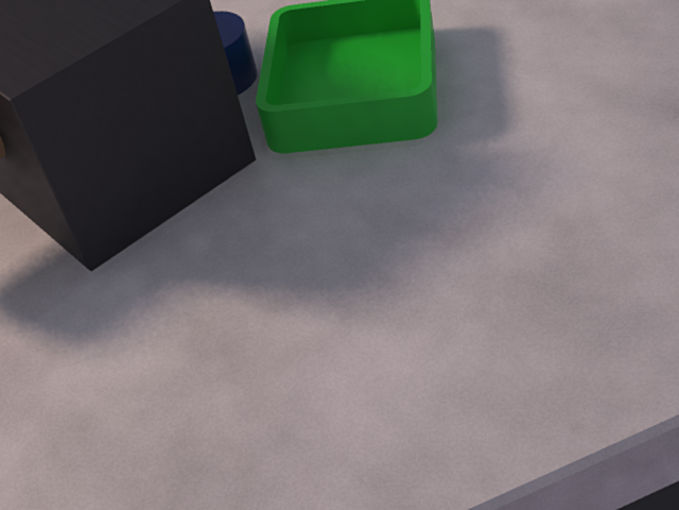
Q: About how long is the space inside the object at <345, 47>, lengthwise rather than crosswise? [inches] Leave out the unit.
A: 2.5
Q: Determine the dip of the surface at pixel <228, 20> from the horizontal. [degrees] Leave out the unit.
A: 0
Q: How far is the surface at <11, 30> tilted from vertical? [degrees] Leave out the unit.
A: 90
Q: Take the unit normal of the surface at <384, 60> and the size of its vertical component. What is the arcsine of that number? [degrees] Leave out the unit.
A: 90
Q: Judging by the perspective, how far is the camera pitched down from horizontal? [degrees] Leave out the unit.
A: 43
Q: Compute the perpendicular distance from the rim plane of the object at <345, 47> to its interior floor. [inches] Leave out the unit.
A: 0.6
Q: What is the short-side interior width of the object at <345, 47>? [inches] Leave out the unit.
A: 2.2
